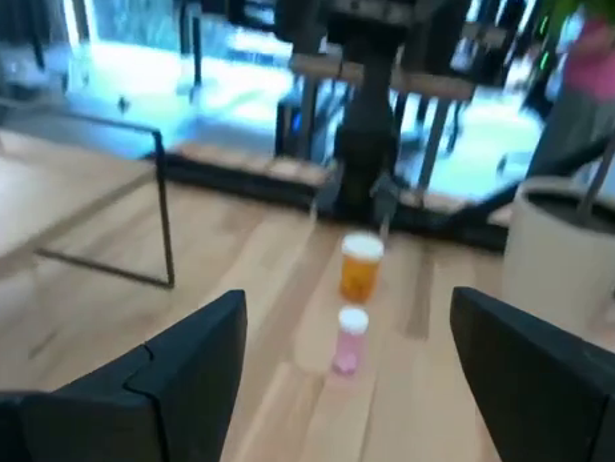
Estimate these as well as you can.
How far do I need to slide sideways to line up with the pinkish medicine bottle? 2.8 cm to the right
Along the line the hand is pointing, how far ahead of the fingertips does the pinkish medicine bottle lie? 23.3 cm
